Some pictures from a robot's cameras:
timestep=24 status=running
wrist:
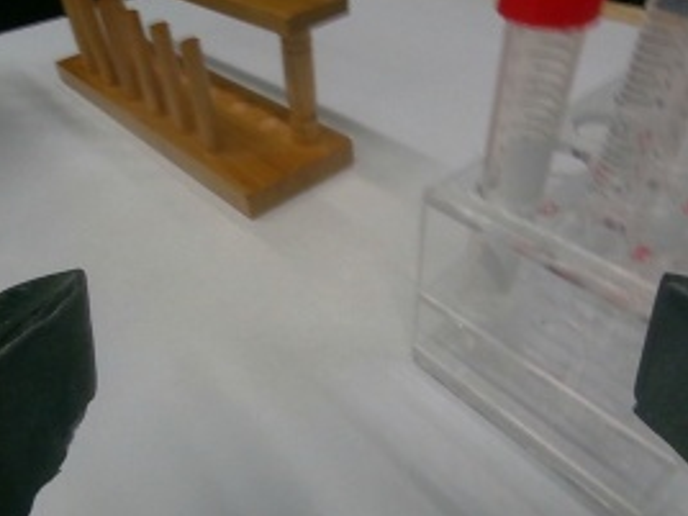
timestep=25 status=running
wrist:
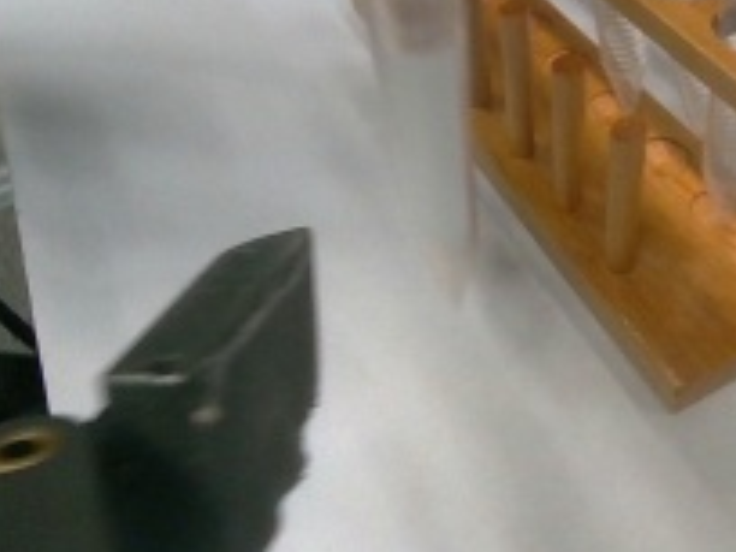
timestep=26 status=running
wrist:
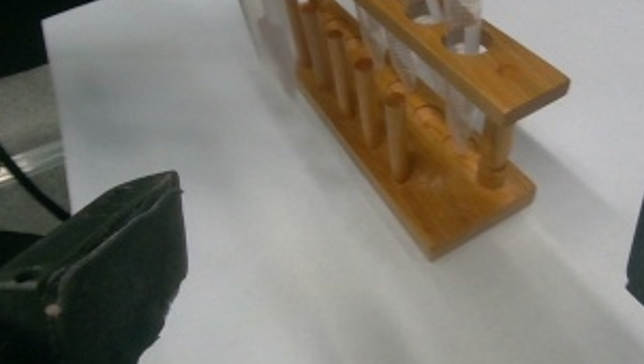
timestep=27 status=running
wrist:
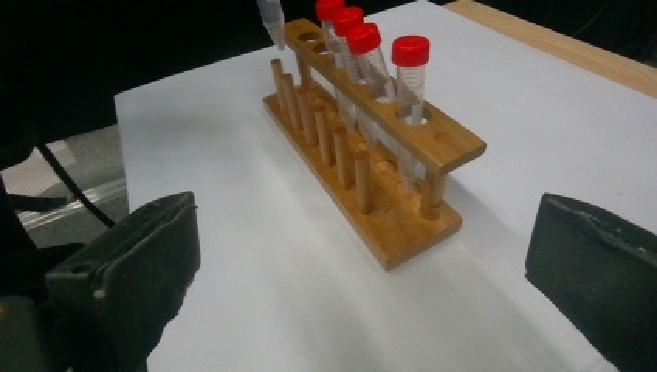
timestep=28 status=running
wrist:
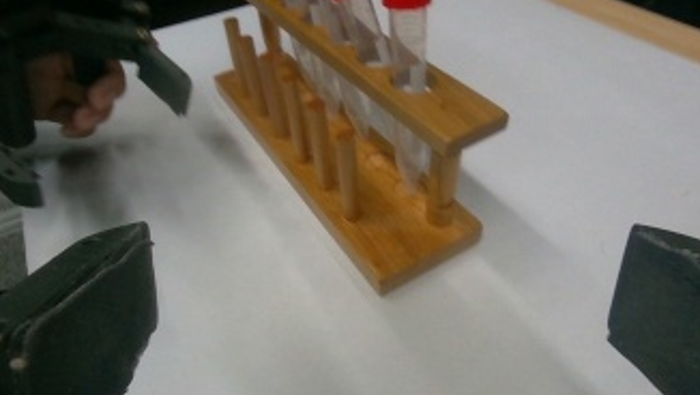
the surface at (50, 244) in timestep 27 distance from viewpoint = 1095 millimetres.
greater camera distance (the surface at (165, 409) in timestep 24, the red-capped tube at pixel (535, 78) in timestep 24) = The surface at (165, 409) in timestep 24.
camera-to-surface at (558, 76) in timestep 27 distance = 377 millimetres.
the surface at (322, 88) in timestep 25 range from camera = 336 millimetres.
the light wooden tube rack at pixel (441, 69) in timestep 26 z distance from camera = 201 millimetres.
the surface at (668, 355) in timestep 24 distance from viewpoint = 84 millimetres.
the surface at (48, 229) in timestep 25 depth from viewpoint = 311 millimetres.
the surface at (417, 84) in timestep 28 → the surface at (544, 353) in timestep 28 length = 138 millimetres.
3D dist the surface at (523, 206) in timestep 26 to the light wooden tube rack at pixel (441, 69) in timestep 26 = 92 millimetres.
